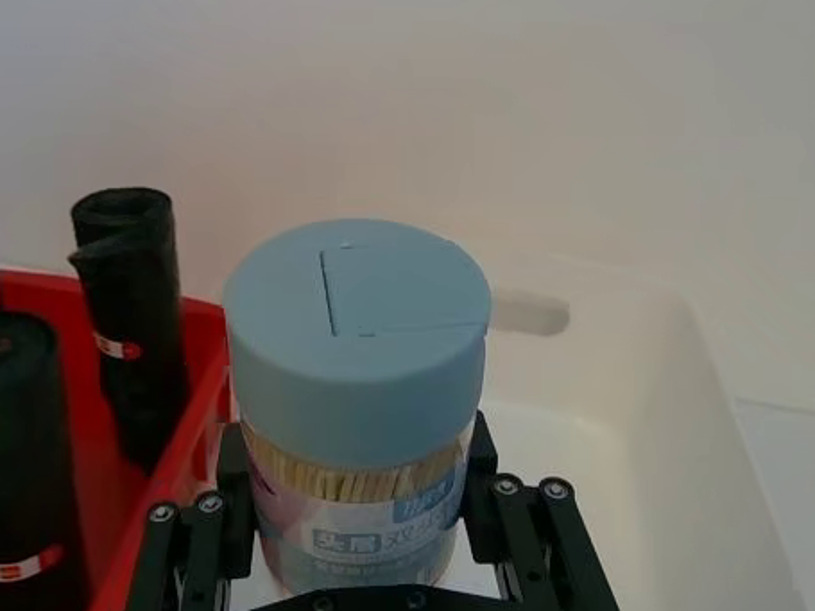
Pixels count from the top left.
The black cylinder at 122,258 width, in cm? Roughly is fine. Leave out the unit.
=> 4
